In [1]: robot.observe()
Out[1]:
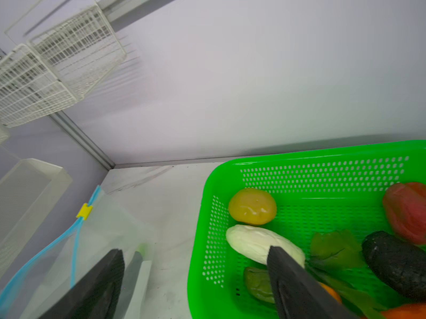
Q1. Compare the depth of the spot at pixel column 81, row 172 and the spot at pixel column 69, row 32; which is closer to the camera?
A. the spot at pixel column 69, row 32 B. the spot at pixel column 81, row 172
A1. A

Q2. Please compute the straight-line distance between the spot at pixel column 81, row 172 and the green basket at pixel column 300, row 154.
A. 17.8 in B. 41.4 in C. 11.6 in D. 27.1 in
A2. D

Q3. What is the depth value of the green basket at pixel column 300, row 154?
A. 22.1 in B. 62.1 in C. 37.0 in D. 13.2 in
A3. D

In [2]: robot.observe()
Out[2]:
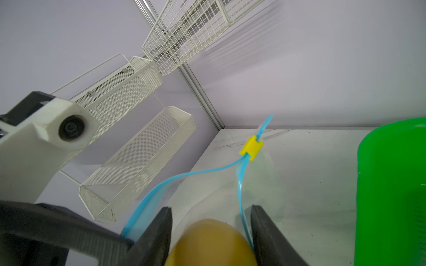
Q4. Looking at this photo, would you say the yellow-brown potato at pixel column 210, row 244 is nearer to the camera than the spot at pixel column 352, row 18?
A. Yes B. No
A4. A

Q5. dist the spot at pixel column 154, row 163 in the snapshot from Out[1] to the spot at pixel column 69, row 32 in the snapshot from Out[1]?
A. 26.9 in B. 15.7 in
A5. B

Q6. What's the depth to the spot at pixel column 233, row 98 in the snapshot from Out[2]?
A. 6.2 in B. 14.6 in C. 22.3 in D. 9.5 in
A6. C

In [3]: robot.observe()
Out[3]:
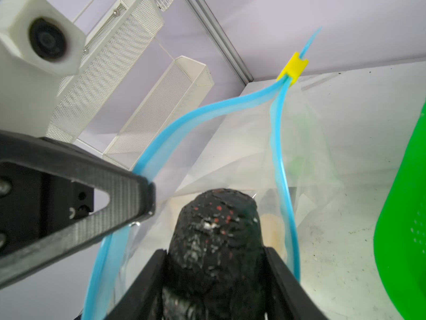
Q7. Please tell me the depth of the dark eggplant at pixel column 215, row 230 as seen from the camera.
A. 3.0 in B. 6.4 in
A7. A

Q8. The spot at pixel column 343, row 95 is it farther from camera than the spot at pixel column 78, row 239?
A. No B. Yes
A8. B

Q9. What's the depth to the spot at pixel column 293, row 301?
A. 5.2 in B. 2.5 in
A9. B

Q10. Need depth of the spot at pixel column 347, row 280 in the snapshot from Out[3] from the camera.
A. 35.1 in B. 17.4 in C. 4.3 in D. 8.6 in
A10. D

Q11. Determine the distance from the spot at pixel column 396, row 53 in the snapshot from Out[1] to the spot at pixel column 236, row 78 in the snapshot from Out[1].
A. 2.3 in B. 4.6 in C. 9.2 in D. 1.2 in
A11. C

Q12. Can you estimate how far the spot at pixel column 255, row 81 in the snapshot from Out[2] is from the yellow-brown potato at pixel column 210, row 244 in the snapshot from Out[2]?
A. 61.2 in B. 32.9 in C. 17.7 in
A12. C

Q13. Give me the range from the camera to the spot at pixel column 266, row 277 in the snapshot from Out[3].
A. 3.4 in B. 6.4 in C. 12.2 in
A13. A

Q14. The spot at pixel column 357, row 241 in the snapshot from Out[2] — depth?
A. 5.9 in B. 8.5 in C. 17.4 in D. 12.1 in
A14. A

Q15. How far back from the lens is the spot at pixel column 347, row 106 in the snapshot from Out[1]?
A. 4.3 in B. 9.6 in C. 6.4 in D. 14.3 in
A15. D

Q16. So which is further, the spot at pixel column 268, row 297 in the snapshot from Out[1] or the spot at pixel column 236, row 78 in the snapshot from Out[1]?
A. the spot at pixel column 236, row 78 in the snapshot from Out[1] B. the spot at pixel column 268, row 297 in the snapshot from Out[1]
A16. A

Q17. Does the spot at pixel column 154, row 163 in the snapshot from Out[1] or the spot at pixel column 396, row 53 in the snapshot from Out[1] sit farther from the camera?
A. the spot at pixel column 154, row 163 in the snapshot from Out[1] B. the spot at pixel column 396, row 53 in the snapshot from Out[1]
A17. A

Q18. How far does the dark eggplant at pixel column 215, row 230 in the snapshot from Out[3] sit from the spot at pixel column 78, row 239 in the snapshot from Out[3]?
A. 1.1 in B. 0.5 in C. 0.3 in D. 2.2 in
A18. D

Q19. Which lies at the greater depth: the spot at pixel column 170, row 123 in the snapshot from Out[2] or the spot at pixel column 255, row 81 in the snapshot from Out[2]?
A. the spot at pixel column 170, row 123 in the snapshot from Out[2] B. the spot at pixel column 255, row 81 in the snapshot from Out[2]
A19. A

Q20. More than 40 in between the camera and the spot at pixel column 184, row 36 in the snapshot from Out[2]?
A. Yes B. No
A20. B

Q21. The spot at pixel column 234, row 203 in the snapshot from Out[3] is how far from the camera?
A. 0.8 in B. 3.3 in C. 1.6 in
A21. B

